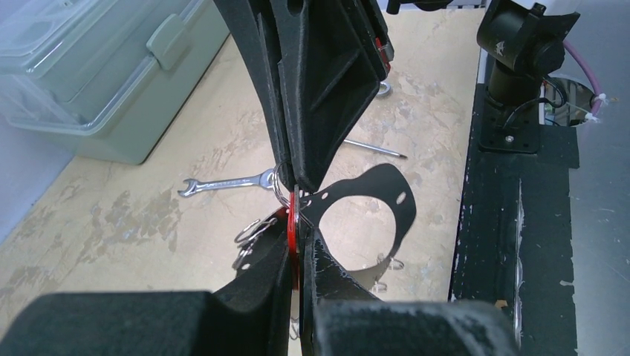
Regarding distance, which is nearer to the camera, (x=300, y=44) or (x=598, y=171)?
(x=300, y=44)

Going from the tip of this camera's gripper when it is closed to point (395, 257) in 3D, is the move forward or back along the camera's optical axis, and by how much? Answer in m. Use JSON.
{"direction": "forward", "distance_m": 0.231}

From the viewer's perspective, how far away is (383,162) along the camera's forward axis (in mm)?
454

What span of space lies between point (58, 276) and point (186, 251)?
0.697ft

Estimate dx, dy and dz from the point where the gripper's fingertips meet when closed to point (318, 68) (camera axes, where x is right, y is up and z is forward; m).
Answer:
(0.007, 0.077, 0.002)

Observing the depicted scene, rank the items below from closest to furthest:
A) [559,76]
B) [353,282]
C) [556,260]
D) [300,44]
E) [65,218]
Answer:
[353,282] < [300,44] < [556,260] < [559,76] < [65,218]

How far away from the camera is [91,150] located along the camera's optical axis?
549 millimetres

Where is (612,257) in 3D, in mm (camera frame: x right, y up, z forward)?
(299, -79, 323)

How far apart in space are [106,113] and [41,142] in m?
0.24

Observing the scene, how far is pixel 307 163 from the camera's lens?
140 mm

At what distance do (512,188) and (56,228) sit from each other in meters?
0.70

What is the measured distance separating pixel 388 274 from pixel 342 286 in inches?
12.08

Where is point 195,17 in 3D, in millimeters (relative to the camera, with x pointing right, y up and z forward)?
(-238, 311, 601)

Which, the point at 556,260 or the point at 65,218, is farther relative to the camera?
the point at 65,218

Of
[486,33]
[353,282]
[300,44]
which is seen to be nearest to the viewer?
[353,282]

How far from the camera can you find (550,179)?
1.244ft

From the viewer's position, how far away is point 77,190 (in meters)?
0.57

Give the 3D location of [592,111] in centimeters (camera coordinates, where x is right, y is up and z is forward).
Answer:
(35.6, 9.0, 41.2)

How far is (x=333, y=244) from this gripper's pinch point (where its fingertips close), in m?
0.26

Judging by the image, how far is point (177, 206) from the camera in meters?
0.49

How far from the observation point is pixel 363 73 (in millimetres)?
171

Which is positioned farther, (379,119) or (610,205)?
(379,119)

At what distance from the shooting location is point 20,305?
464mm

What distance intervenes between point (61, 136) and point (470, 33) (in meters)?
0.72

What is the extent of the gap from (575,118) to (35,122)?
787mm

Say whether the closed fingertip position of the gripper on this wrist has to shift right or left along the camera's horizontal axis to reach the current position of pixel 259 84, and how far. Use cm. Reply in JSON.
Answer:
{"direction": "left", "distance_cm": 2.0}

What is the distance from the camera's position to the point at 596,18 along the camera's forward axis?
0.50 meters
